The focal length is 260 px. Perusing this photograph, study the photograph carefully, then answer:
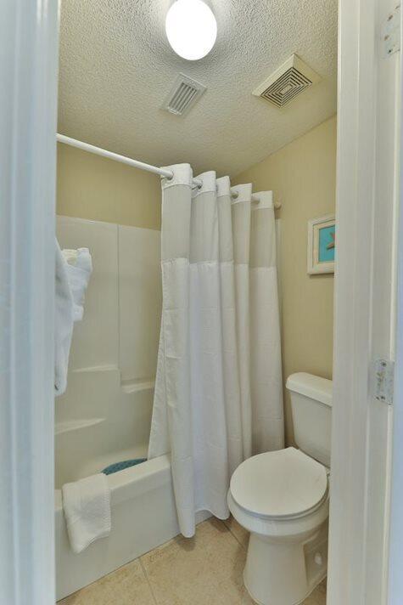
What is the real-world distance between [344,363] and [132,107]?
144cm

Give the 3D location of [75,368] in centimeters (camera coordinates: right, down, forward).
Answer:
(-79, 41, 160)

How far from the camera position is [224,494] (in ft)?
4.40

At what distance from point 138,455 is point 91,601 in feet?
2.27

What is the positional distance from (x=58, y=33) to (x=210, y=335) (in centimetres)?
119

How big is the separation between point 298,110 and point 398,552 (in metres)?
1.68

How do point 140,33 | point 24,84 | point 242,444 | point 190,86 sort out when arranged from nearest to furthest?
point 24,84, point 140,33, point 190,86, point 242,444

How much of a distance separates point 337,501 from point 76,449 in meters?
1.46

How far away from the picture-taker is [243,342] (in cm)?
148

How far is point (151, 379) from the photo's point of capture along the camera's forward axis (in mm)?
1874

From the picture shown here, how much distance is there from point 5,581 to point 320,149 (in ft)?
6.04

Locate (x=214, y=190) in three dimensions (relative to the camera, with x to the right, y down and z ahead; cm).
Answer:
(7, -61, 139)

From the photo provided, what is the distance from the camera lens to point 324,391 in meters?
1.21

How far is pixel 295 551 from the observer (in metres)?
1.04

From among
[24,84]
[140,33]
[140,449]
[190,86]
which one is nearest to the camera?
[24,84]

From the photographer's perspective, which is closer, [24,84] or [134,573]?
[24,84]

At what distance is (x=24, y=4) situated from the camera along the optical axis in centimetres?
32

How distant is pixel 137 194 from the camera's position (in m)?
1.85

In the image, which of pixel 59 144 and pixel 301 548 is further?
pixel 59 144

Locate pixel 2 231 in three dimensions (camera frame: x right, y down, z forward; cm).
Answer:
(-24, -9, 31)

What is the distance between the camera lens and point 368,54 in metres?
0.55

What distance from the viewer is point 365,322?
57 cm

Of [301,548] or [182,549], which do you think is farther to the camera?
[182,549]
